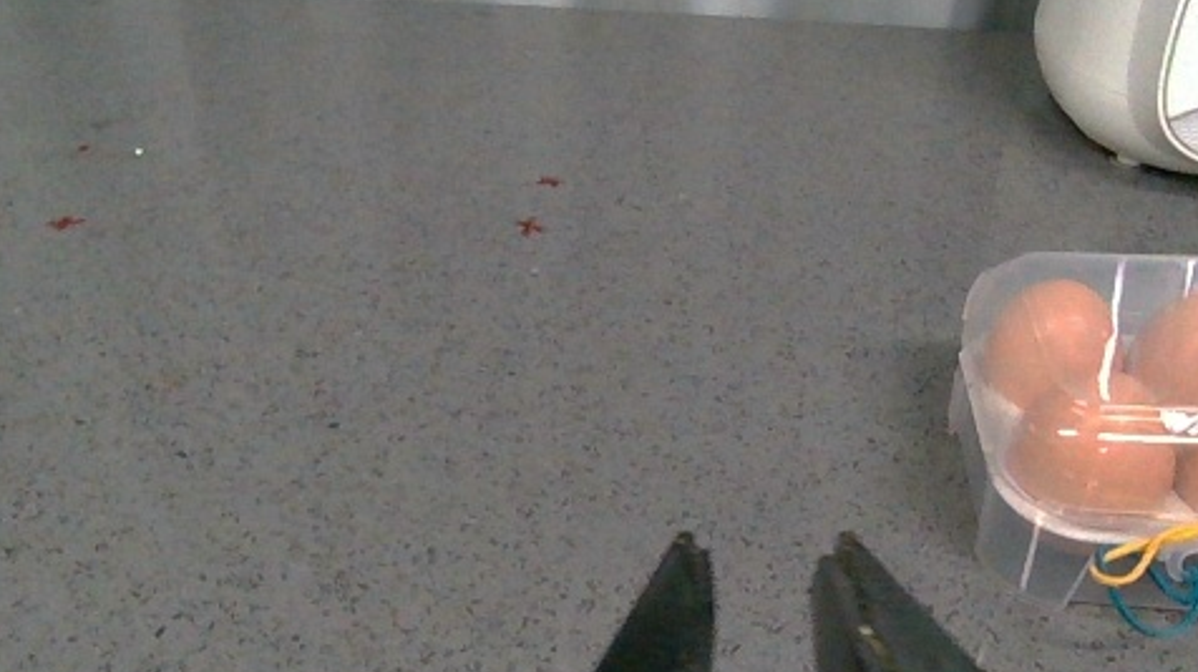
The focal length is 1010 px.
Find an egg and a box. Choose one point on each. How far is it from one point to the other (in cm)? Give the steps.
Egg: pixel (1050, 341), depth ≈ 29.2 cm
Box: pixel (1141, 393), depth ≈ 26.5 cm
Offset across the image ≈ 2.0 cm
Depth offset = 29.2 - 26.5 = 2.7 cm
Straight-line distance = √(offset across the image² + depth offset²) = √(2.0² + 2.7²) = 3.4 cm
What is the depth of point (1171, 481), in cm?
25.6
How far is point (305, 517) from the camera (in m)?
0.302
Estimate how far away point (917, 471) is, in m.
0.328
